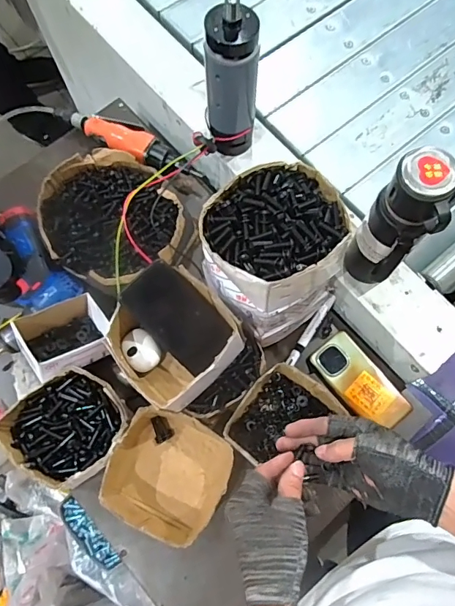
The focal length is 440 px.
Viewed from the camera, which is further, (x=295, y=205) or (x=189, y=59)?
(x=189, y=59)

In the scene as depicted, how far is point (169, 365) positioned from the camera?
0.62m

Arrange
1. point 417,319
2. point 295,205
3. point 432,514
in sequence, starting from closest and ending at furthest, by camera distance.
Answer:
1. point 432,514
2. point 295,205
3. point 417,319

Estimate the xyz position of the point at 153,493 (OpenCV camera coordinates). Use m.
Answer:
(-0.108, 0.282, 0.642)

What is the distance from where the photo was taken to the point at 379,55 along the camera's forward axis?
0.82 metres

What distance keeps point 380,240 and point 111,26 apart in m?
0.66

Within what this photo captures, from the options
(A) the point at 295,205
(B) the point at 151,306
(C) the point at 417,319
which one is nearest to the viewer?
(A) the point at 295,205

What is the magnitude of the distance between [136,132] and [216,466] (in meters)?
0.57

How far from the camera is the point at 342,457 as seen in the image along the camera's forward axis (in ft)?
1.45

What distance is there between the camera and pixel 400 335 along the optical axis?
64.6 cm

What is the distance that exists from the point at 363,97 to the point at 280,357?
0.50 metres

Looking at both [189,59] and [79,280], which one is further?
[189,59]

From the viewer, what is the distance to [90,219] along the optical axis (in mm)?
722

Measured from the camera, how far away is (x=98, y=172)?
30.19 inches

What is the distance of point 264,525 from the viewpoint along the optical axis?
0.39 m

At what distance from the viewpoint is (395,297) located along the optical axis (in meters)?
0.66

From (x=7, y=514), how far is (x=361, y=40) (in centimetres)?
141.0

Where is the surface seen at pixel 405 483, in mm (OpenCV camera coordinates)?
(168, 171, 400)

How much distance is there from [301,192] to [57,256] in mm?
398

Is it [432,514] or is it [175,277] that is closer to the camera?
[432,514]

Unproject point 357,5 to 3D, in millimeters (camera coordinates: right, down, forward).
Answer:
(246, -560, 843)

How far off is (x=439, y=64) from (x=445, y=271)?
0.41 m

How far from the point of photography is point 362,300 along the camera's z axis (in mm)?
663
